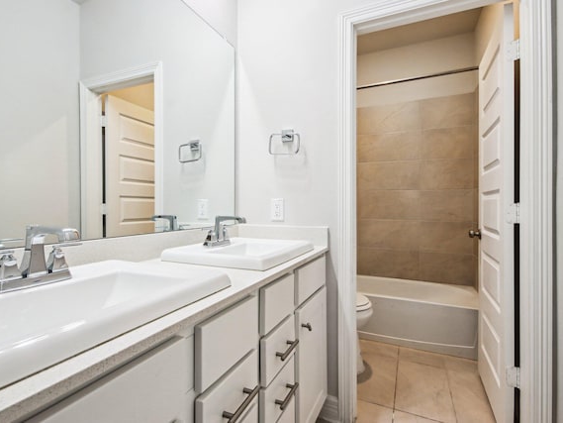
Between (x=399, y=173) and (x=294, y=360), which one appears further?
(x=399, y=173)

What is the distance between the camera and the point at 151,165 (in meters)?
1.24

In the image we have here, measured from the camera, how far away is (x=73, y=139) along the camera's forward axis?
94cm

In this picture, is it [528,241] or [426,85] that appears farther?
[426,85]

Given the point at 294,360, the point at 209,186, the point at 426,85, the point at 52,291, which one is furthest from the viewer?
the point at 426,85

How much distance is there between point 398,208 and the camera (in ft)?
9.93

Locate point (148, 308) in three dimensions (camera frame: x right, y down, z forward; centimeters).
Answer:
(-24, 18, 55)

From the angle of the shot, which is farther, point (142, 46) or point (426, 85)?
point (426, 85)

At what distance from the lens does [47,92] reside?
88 centimetres

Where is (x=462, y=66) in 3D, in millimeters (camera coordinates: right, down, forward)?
(1596, -1275, 2748)

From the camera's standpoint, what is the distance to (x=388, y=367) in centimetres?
204

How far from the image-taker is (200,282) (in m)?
0.69

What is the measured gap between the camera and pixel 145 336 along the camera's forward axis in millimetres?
497

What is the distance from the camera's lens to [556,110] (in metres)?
1.20

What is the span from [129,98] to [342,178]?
3.22 feet

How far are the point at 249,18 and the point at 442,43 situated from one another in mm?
1979

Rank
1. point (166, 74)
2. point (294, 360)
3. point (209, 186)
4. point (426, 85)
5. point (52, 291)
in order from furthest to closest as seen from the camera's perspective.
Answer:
point (426, 85) > point (209, 186) > point (166, 74) > point (294, 360) > point (52, 291)

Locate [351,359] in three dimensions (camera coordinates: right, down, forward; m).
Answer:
(0.34, 0.72, 1.51)

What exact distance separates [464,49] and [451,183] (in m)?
1.18

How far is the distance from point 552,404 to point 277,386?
1.12 m

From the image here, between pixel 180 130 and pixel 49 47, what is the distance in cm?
59

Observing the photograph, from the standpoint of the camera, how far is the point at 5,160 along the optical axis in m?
0.78

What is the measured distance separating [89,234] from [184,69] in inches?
35.8
